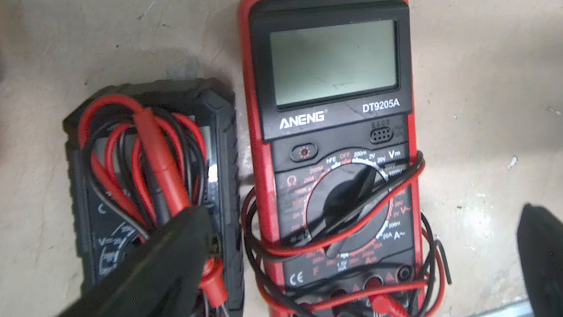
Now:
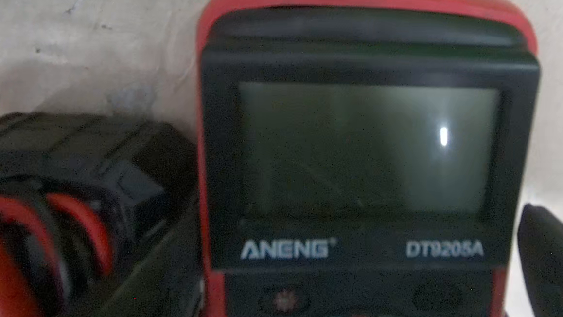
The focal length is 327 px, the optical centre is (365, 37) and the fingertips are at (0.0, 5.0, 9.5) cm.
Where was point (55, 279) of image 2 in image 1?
[181, 160]
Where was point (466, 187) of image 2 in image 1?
[386, 73]
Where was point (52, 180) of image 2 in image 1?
[166, 106]
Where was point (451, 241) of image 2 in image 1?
[383, 101]
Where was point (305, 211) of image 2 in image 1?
[309, 97]
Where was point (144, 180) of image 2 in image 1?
[219, 99]
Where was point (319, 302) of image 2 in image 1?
[322, 149]
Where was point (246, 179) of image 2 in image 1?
[278, 84]
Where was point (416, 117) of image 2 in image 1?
[357, 40]
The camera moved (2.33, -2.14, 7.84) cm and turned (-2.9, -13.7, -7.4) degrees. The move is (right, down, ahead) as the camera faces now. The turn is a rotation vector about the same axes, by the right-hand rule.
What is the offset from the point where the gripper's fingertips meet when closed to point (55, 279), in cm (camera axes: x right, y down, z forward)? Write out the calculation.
Same point in image 1: (181, 160)
Lens distortion: small
Without the rotation = (181, 160) rotated by (2.9, 13.7, 7.4) degrees = (264, 113)
Parallax in x = 264 − 55 = 209 px
Pixels from centre = 264 − 365 = -101 px
Depth = (focal length × move right − pixels from centre × move ahead) / parallax = (327 × 2.33 − (-101) × 7.84) / 209 = (761.91 − (-791.84)) / 209 = 1553.75 / 209 = 7.4 cm
Right of the camera ≈ -7.0 cm
Down from the camera ≈ 5.2 cm
From the fingertips = (right, down, depth) − fingertips = (-7.0, 5.2, 7.4) − (0.0, 5.0, 9.5) = (-7.0, 0.2, -2.1) cm
Is that point where the fingertips would close? no
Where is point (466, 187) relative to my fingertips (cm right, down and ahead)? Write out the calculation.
Same point in image 1: (386, 73)
Lens distortion: small
Without the rotation = (386, 73) rotated by (2.9, 13.7, 7.4) degrees = (463, 65)
Parallax in y = 65 − 187 = -122 px
Pixels from centre = 65 − 37 = 28 px
Depth = (focal length × move down − pixels from centre × move ahead) / parallax = (327 × (-2.14) − 28 × 7.84) / (-122) = (-699.78 − 219.52) / (-122) = -919.3 / (-122) = 7.5 cm
Right of the camera ≈ 2.3 cm
Down from the camera ≈ 3.2 cm
From the fingertips = (right, down, depth) − fingertips = (2.3, 3.2, 7.5) − (0.0, 5.0, 9.5) = (2.3, -1.8, -2.0) cm
Is that point where the fingertips would close? no
